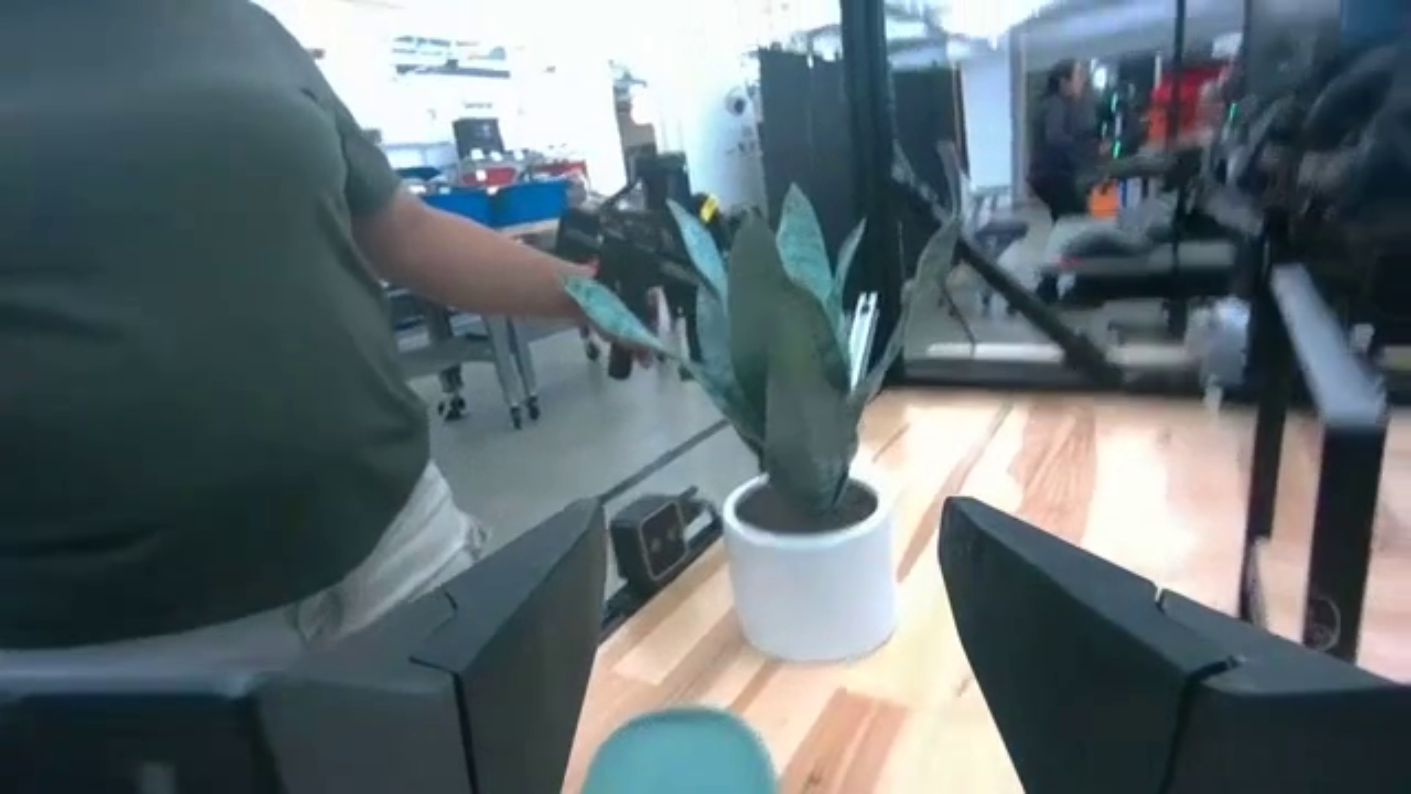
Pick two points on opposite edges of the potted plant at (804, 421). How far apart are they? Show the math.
True span ≈ 22.4 cm
Opposite edges: (704, 227), (894, 595)
Span in pixels = √((894 − 704)² + (595 − 227)²) = 414 px
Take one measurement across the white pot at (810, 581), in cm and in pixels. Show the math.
True span ≈ 8.6 cm
Opposite edges: (731, 573), (891, 562)
Span in pixels = √((891 − 731)² + (573 − 562)²) = 160 px
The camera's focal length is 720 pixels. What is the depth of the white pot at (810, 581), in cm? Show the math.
Distance = focal length × true span ÷ span in pixels = 720 × 8.6 ÷ 160 = 38.7 cm
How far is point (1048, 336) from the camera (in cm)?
71.1
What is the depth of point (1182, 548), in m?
0.44
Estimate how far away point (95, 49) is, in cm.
37.8
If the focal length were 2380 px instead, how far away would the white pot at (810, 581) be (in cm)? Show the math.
Distance = focal length × true span ÷ span in pixels = 2380 × 8.6 ÷ 160 = 127.9 cm
